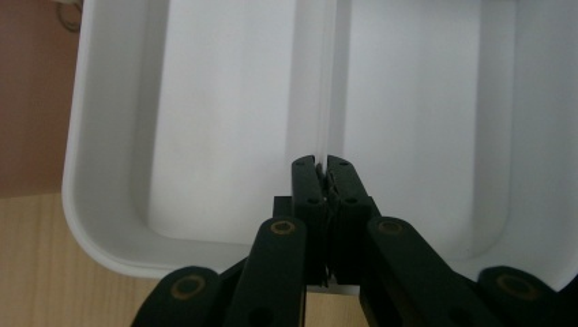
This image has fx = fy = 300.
- I'd like the distance from the camera to pixel (138, 210). [millimeters]
= 173
- Would pixel (361, 47) be more than 400 millimetres from the camera in this shot?
= No
- Pixel (96, 61) — depth, in millimeters?
= 128
- From where this photo was taken, how far away is pixel (391, 233), in millimeters?
= 70
